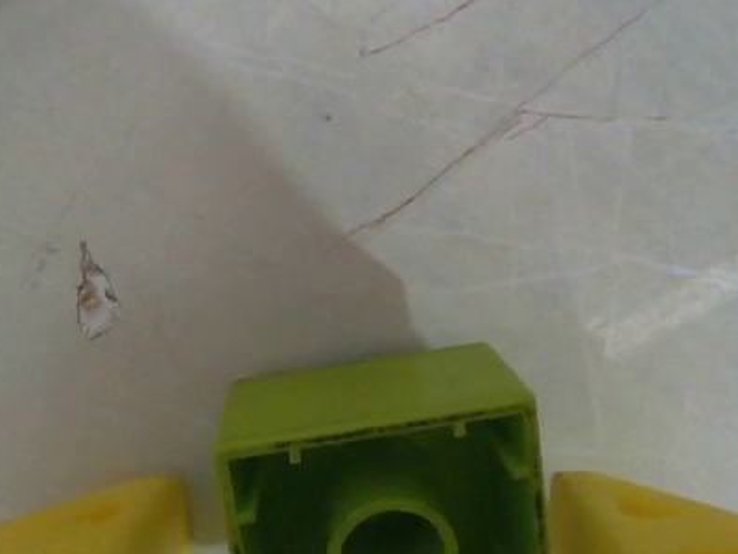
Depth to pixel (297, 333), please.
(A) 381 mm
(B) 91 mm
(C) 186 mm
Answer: B
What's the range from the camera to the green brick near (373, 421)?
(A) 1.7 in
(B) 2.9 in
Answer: B
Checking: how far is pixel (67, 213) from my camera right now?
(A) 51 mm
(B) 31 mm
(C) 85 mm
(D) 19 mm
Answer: C
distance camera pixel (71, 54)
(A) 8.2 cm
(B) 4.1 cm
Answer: A
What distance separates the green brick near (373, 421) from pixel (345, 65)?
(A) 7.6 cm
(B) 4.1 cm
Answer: B
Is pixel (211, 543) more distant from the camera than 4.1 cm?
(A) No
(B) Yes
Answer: B
